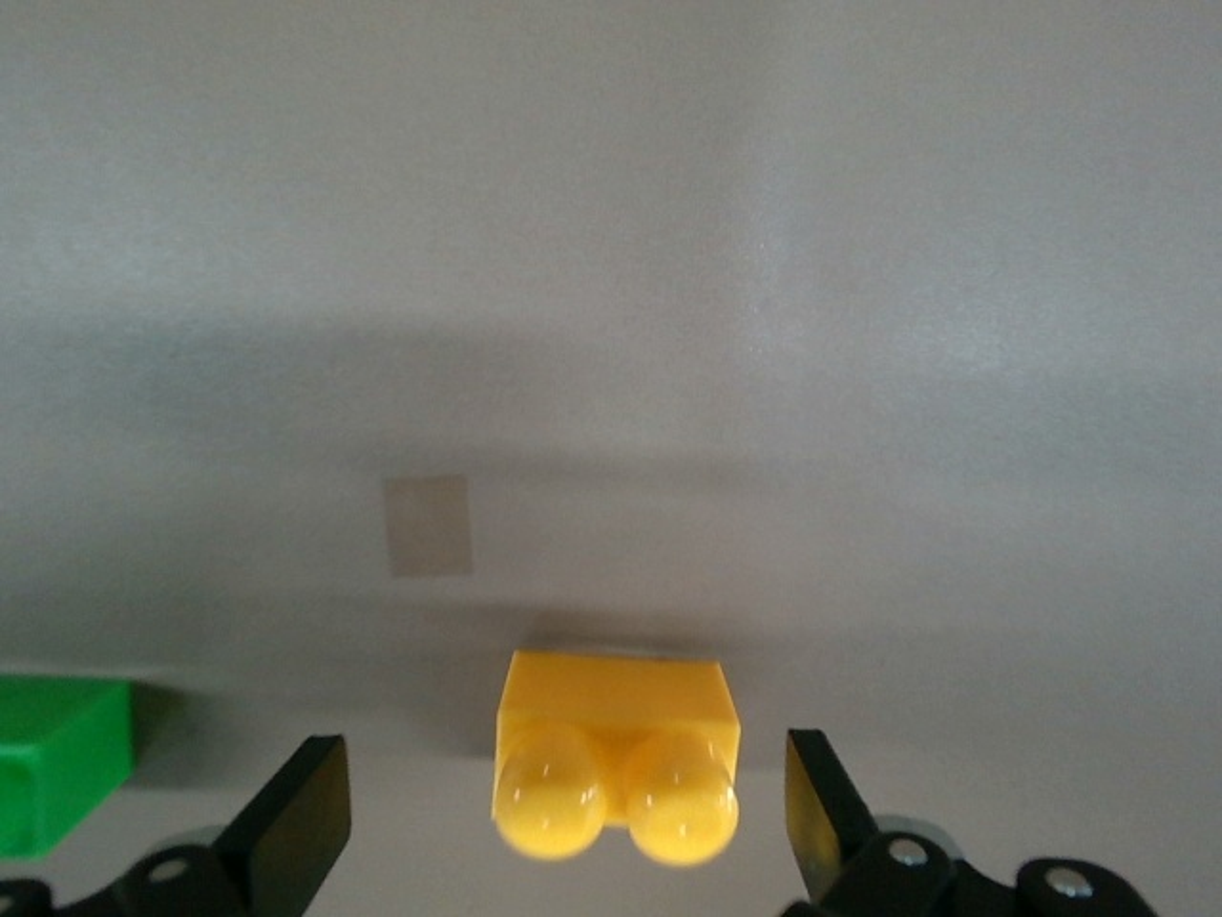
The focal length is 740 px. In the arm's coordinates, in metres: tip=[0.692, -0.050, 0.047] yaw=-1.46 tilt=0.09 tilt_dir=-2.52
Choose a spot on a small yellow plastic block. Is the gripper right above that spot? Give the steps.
Small yellow plastic block: at (608, 740)
Going straight down, the gripper lands at: (573, 640)
Offset right in the picture ≈ 0.010 m
Offset up in the picture ≈ -0.012 m
Picture right, in the arm's axes = (cos(yaw), sin(yaw)) = (cos(-1.46), sin(-1.46)) = (0.111, -0.994)
Picture up, in the arm's axes = (-sin(yaw), cos(yaw)) = (0.994, 0.111)
Move = offset right × picture right + offset up × picture up = 0.010 × (0.111, -0.994) + (-0.012) × (0.994, 0.111) = (-0.011, -0.011) m
Goal = tip + move = (0.692, -0.050) + (-0.011, -0.011) = (0.681, -0.061) m
Length of the move = √((-0.011)² + (-0.011)²) = 0.016 m
Lined up (within 0.02 m)? 0.016 < 0.02, so yes
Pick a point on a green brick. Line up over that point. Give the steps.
Green brick: at (65, 726)
Going straight down, the gripper lands at: (573, 640)
Offset right in the picture ≈ -0.135 m
Offset up in the picture ≈ -0.008 m
Picture right, in the arm's axes = (cos(yaw), sin(yaw)) = (cos(-1.46), sin(-1.46)) = (0.111, -0.994)
Picture up, in the arm's axes = (-sin(yaw), cos(yaw)) = (0.994, 0.111)
Move = offset right × picture right + offset up × picture up = -0.135 × (0.111, -0.994) + (-0.008) × (0.994, 0.111) = (-0.023, 0.133) m
Goal = tip + move = (0.692, -0.050) + (-0.023, 0.133) = (0.669, 0.083) m
Length of the move = √((-0.023)² + 0.133²) = 0.135 m
Lined up before moving (within 0.02 m)? 0.135 ≥ 0.02, so no
